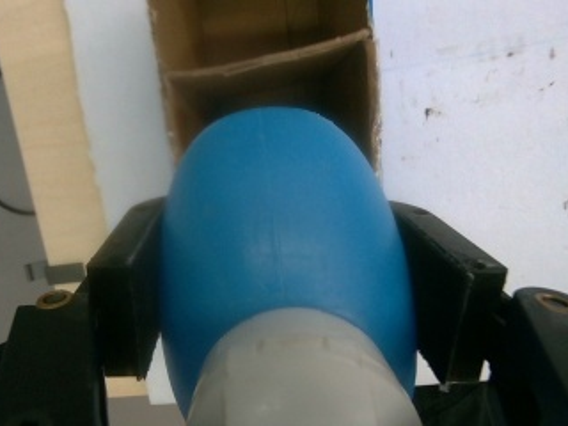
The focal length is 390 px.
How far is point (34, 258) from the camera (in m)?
1.130
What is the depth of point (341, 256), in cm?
7.7
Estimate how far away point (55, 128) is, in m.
0.377
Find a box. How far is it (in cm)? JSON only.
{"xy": [226, 50], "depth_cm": 32.6}
